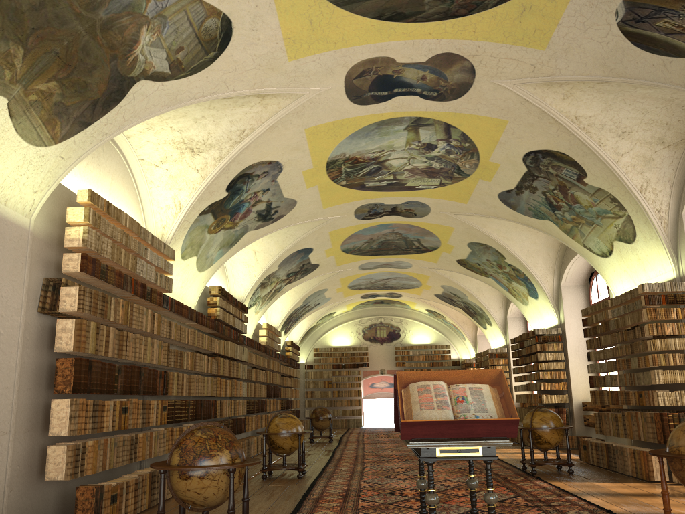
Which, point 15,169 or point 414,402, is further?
point 15,169

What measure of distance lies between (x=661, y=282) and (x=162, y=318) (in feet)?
34.9

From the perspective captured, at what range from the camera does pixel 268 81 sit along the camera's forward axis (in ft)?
33.7

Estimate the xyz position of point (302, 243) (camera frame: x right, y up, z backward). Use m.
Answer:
(-1.37, 0.84, -20.06)

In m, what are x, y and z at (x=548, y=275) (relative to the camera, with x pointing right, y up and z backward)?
(6.94, -0.22, -19.95)

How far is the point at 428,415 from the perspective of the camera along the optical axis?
6342 millimetres

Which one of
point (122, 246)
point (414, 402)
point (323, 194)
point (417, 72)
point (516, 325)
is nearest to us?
point (414, 402)

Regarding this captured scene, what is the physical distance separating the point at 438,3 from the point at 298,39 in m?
2.23

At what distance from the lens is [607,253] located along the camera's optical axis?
14.8 meters

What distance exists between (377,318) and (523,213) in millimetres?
22013

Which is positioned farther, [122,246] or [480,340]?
[480,340]

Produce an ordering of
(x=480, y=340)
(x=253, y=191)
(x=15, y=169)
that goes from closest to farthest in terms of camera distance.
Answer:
(x=15, y=169)
(x=253, y=191)
(x=480, y=340)

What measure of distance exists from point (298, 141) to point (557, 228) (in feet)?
25.1

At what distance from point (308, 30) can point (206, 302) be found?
10.0 m

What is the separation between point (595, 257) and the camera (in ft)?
50.8

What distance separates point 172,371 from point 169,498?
3850 mm

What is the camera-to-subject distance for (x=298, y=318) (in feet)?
102

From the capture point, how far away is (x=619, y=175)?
39.8ft

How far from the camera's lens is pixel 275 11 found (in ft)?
28.3

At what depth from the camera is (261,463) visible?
16.3 meters

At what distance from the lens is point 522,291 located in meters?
22.0

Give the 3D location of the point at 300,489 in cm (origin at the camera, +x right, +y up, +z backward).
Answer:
(-82, -425, -1142)

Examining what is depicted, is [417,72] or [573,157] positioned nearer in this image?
[417,72]
